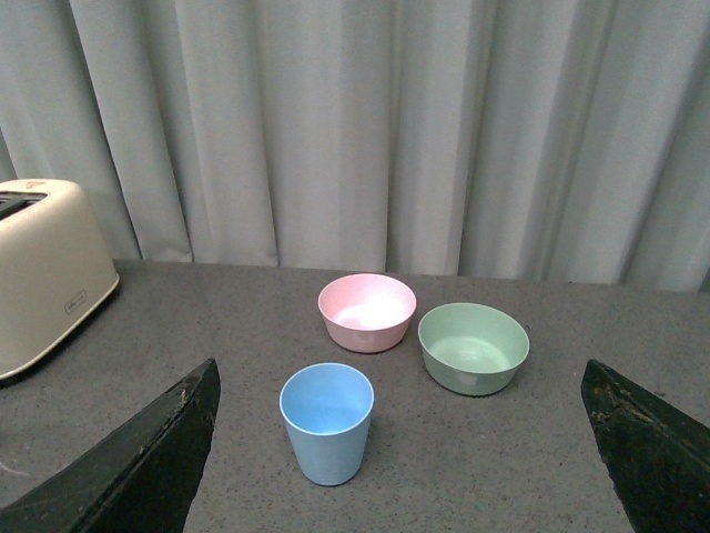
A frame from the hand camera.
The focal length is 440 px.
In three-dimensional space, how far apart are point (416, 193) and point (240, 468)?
Estimated: 0.429 m.
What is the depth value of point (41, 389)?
The camera is 0.484 m from point (41, 389).
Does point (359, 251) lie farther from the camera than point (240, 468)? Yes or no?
yes
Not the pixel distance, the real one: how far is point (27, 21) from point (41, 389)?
Roughly 0.435 m in a straight line.
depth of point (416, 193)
Close to 0.646 m.
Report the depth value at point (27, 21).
About 0.527 m.
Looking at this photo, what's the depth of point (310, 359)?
It's about 0.523 m away.
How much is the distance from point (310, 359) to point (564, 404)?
Around 0.282 m.
